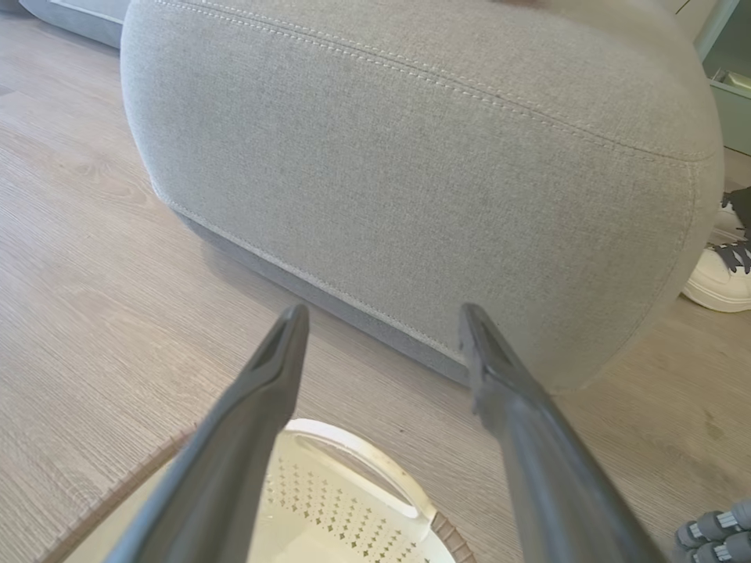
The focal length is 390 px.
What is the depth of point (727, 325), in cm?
64.0
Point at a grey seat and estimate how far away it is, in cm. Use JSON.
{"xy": [429, 155], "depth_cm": 26.4}
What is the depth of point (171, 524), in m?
0.05
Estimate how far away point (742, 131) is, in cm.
122.5
